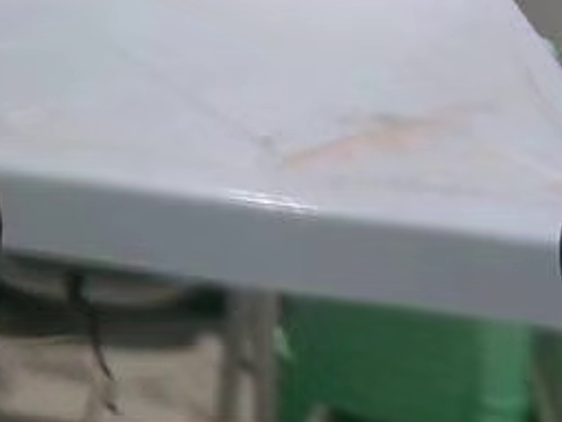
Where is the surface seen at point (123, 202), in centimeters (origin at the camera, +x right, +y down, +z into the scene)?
(-6.7, -0.4, 37.9)

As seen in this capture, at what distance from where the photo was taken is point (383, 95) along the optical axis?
489mm

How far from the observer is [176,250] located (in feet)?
1.268

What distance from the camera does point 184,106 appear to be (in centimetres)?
44.6

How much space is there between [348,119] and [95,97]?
0.417 ft

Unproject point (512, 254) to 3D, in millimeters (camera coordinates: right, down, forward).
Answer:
(93, 17, 374)

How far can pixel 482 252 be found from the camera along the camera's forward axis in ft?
1.231

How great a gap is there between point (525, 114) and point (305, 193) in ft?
0.558

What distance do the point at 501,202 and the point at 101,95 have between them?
201 millimetres

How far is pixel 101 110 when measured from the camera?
432mm

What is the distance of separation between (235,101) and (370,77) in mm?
93

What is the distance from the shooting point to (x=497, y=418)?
3.895 feet

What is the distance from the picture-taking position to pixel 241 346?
862mm

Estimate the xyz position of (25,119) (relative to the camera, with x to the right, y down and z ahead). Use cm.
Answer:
(-11.9, -4.3, 41.1)

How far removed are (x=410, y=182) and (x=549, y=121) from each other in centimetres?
13.1

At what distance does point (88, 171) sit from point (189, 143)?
2.00 inches

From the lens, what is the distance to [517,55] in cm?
59.5

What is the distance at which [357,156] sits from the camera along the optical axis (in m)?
0.409
